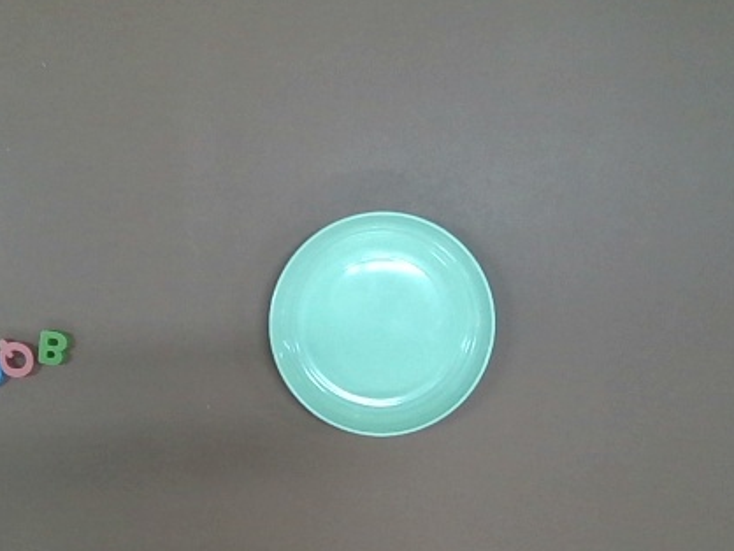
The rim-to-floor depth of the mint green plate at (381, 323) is 1.9 centimetres.
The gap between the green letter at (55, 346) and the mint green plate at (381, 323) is 18.2 centimetres.
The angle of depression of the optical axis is 87 degrees.
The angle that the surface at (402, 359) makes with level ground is 1 degree.
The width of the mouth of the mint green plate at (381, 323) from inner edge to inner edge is 18.5 centimetres.
